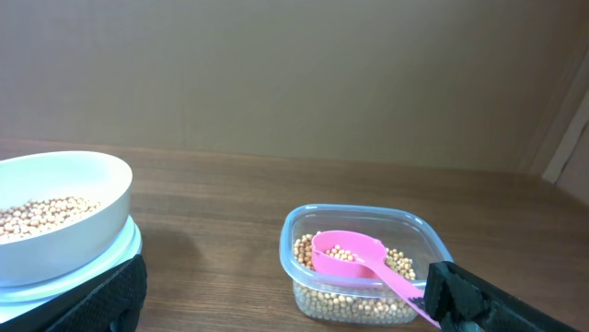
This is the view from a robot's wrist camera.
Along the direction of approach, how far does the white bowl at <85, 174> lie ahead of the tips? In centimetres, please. 24.5 centimetres
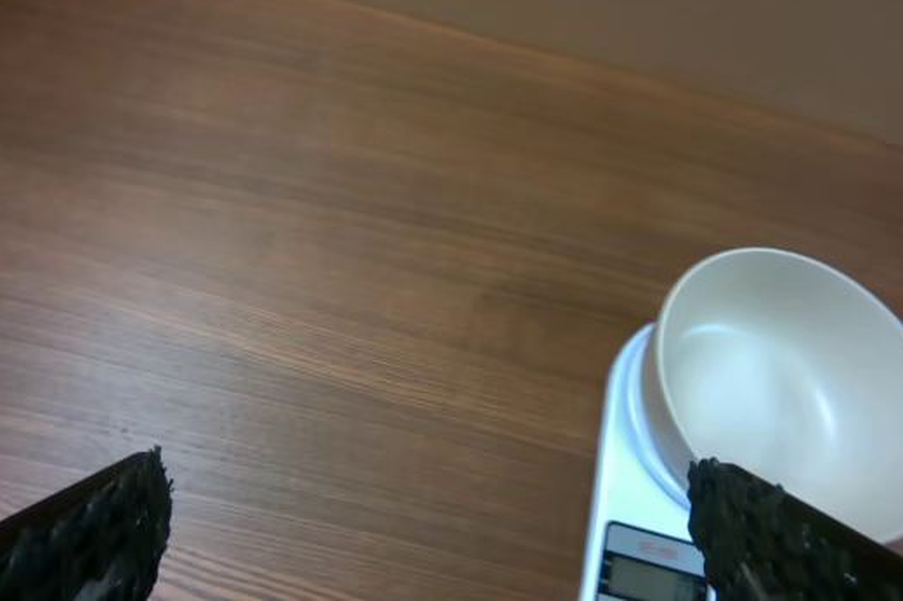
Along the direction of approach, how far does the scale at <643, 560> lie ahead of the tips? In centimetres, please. 15.8 centimetres
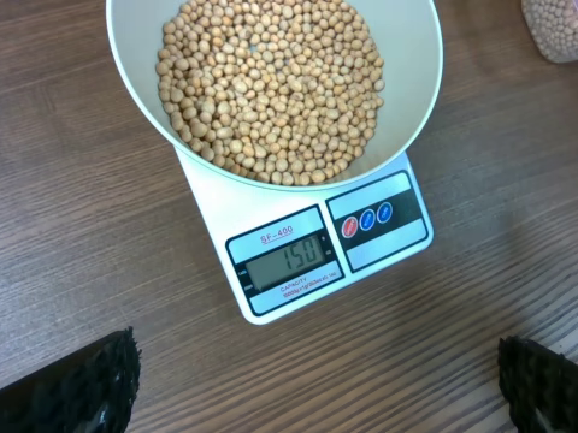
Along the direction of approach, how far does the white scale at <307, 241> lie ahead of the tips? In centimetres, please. 16.3 centimetres
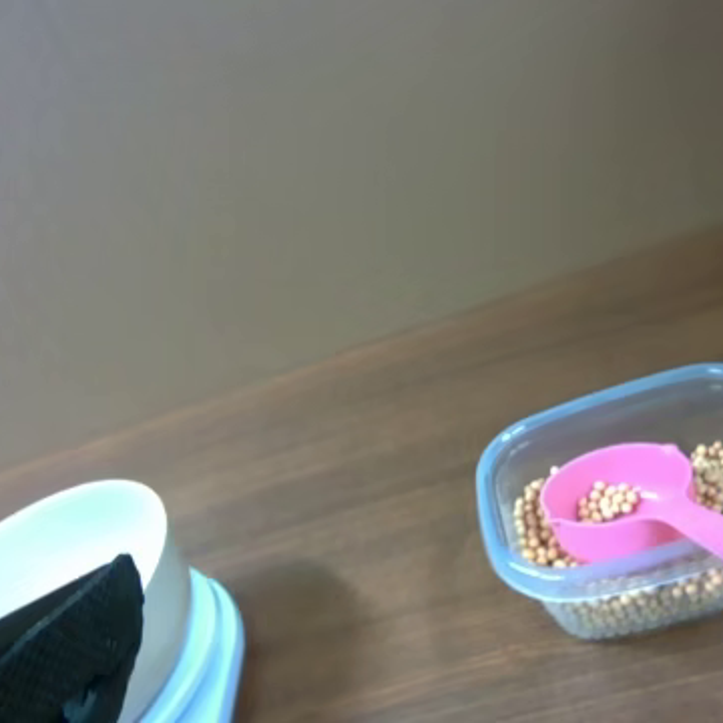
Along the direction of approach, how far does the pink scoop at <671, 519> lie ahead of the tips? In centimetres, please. 14.9 centimetres
